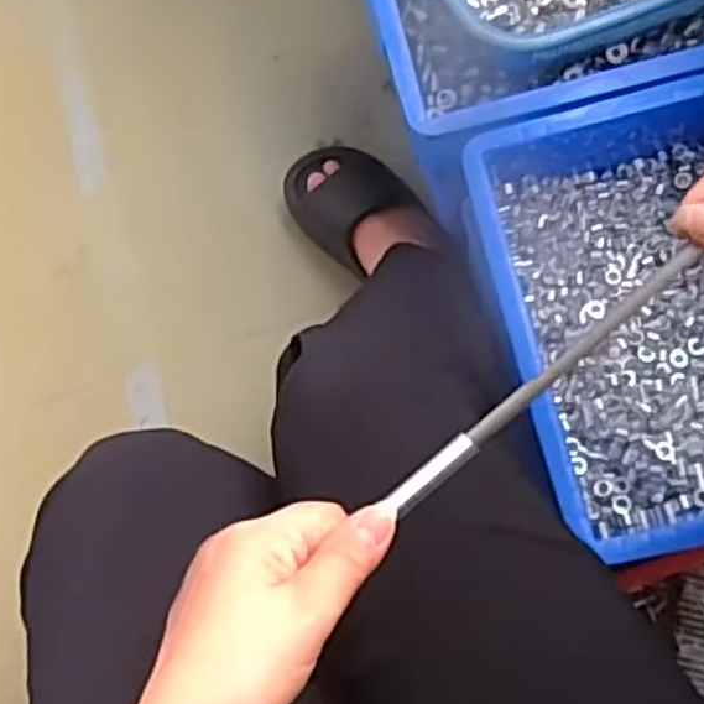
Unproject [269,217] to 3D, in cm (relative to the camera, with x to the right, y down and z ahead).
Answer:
(-9.3, -15.3, 98.2)

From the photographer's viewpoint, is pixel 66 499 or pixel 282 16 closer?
pixel 66 499

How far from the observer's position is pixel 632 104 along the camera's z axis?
613mm

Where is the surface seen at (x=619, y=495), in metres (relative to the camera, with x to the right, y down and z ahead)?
(0.188, 0.099, 0.621)

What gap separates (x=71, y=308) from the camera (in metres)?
0.989

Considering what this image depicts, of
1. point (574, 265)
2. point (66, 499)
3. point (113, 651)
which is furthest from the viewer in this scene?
point (574, 265)

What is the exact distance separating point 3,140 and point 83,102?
11.9 cm

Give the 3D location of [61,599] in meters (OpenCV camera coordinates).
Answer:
(-0.159, 0.134, 0.500)

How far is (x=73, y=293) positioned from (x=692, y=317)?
2.162 feet

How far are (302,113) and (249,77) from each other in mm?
76

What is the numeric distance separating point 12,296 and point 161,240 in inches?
7.57

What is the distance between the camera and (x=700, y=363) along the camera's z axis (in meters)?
0.648

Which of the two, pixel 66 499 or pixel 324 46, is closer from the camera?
pixel 66 499

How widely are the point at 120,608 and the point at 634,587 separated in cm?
48.1

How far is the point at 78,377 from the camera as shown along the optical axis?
98.6 centimetres

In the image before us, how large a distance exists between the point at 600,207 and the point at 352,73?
0.460m

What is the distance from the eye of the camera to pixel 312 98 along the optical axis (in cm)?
99.8

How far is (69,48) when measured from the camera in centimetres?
107.3

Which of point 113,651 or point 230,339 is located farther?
point 230,339

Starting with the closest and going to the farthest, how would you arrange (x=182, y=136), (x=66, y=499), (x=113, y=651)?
1. (x=113, y=651)
2. (x=66, y=499)
3. (x=182, y=136)

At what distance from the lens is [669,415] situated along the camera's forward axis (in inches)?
25.08

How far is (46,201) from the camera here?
100.9 centimetres

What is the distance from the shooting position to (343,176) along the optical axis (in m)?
0.898
